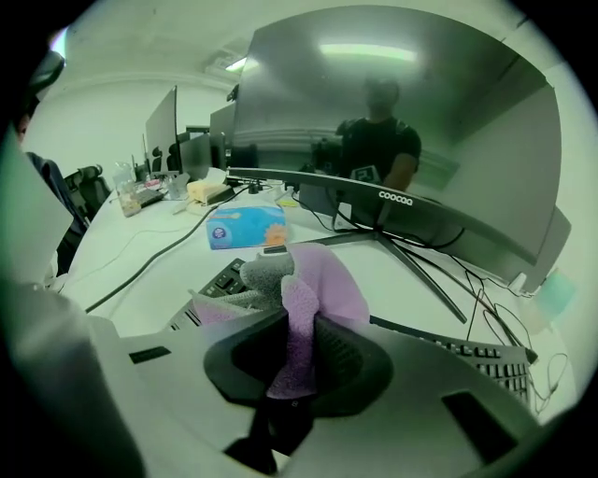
Of the point at (322, 129) and the point at (222, 263), the one with the larger depth is the point at (222, 263).
The depth of the point at (383, 162) is 6.1 inches.
The camera sees the point at (192, 194) at a depth of 18.0 inches.
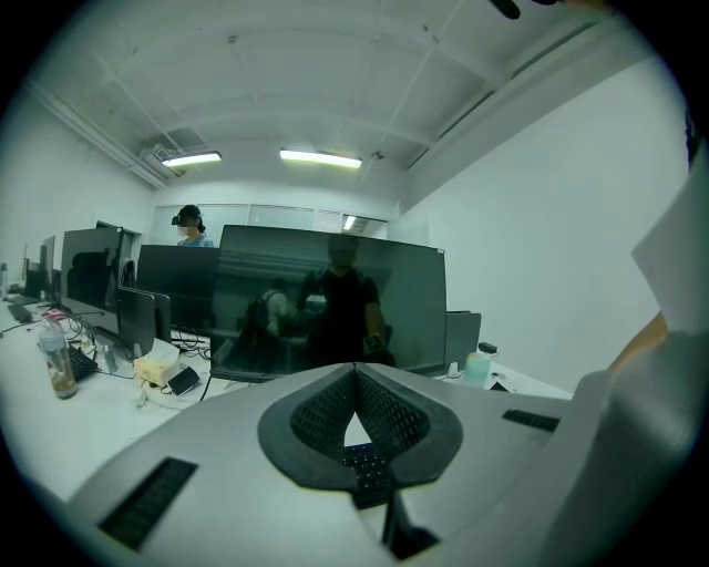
Of the point at (312, 207) and the point at (237, 359), the one with the larger depth is the point at (312, 207).
The depth of the point at (447, 160) is 88.6 inches.
The camera sees the point at (233, 388) at a depth of 14.9 inches.
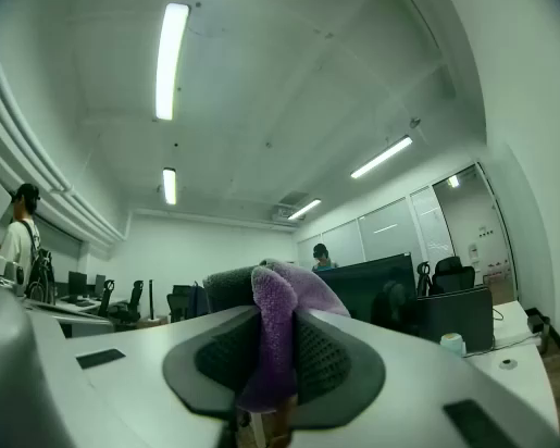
Of the point at (150, 320) and the point at (269, 334), the one with the larger depth is the point at (150, 320).
The depth of the point at (148, 128) is 87.6 inches.
The camera sees the point at (254, 142) at a depth of 120.8 inches.
